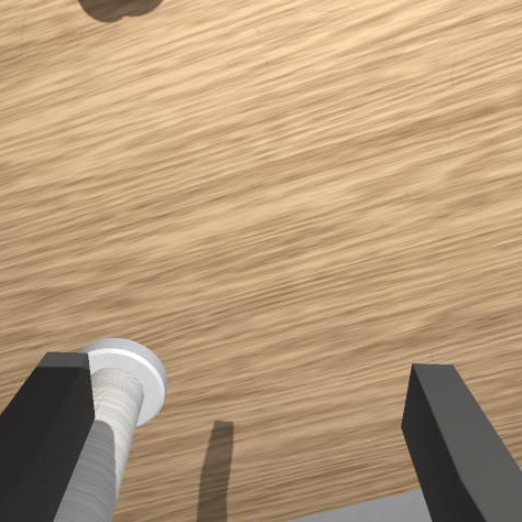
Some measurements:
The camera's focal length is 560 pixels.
The spot at pixel (311, 108) lies roughly 35 cm from the fingertips.
Measured left/right from the fingertips, the spot at pixel (439, 322) sits 16 cm right.
Distance from the claw tips to the spot at pixel (259, 99) is estimated at 34 cm.
In the pointing direction, the distance still to close between the jaws and the spot at pixel (439, 322) is 34 cm.
